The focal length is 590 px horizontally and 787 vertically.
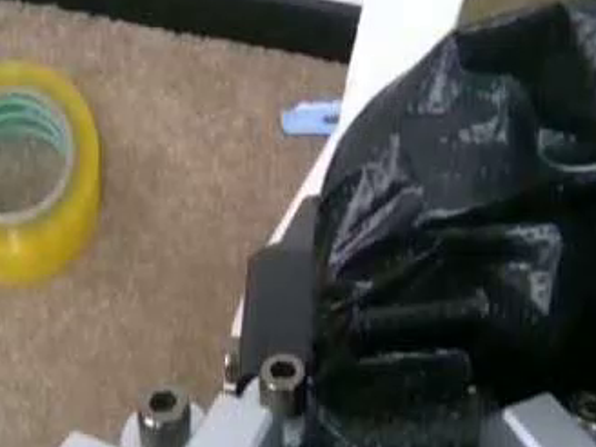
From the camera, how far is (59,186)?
41.6cm

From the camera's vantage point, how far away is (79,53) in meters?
0.51

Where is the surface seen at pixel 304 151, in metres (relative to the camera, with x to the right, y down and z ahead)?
(0.005, -0.048, 0.524)

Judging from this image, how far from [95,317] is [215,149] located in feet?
0.48

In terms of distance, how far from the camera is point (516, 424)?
0.08 meters

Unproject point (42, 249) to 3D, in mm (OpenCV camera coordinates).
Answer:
(-182, 14, 414)

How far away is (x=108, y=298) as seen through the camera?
440 mm

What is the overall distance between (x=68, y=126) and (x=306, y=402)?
0.39 metres

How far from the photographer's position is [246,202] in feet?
1.62

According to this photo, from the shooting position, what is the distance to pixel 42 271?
426mm

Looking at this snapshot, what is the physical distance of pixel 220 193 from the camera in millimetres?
493

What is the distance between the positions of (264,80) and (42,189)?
0.672ft

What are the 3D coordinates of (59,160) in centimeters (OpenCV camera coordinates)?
(-18.9, -3.7, 46.1)

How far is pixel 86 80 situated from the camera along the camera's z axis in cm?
49.9

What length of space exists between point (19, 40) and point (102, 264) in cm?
17.3

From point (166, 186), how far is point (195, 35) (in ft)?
0.40

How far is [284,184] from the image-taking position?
1.673 feet
